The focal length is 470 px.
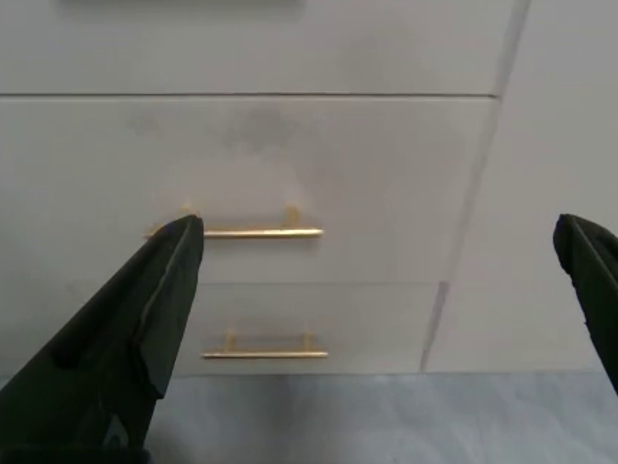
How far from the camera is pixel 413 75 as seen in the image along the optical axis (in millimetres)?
327

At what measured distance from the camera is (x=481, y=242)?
1.581 feet

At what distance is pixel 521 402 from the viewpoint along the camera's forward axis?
0.715 m

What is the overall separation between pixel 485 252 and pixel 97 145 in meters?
0.386

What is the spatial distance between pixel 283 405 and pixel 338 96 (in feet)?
1.836

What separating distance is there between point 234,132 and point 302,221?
0.390ft

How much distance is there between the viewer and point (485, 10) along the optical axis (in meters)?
0.289

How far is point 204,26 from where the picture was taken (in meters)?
0.303

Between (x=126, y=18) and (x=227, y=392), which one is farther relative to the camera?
(x=227, y=392)

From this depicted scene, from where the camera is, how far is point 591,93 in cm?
33.5

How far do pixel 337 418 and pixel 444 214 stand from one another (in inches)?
16.88

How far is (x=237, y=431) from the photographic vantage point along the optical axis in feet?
2.409

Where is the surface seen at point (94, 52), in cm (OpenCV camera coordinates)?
(-14.0, -11.8, 32.0)

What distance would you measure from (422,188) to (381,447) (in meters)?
0.459

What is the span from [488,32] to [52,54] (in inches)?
11.28

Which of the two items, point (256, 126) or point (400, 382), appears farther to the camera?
point (400, 382)

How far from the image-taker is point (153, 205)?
0.441 m

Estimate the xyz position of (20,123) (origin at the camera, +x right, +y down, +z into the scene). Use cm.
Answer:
(-21.5, -8.1, 36.9)

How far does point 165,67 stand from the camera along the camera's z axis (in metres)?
0.327

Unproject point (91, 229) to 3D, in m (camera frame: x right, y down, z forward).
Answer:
(-0.209, -0.003, 0.470)

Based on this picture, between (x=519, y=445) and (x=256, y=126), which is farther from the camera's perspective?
(x=519, y=445)
